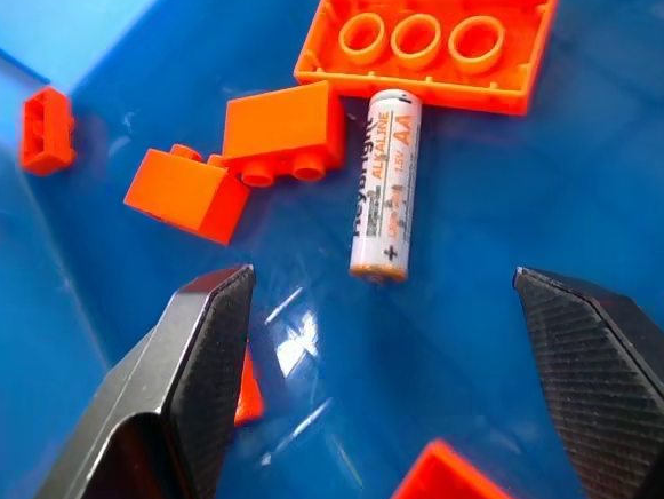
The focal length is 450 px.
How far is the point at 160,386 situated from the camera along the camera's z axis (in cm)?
6.1

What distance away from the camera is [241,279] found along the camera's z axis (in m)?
0.096

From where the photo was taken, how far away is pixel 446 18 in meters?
0.133

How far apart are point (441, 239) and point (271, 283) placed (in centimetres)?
5.3

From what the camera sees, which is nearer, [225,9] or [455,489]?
[455,489]

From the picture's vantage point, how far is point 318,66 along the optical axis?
141 mm

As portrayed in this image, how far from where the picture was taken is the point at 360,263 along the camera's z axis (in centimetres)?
11.8

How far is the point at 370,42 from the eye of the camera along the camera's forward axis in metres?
0.143

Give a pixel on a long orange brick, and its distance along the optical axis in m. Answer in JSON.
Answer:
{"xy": [429, 44], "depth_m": 0.134}

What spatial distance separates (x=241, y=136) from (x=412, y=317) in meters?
0.073

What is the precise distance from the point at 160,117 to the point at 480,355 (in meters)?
0.143

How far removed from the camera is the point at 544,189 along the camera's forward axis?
0.117m

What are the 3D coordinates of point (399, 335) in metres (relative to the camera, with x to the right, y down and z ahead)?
(0.018, 0.023, 0.120)

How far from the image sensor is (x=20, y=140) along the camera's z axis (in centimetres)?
18.4

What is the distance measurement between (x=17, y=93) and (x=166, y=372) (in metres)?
0.183

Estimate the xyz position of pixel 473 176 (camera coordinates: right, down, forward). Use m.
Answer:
(0.039, -0.020, 0.125)

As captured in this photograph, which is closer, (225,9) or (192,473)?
(192,473)
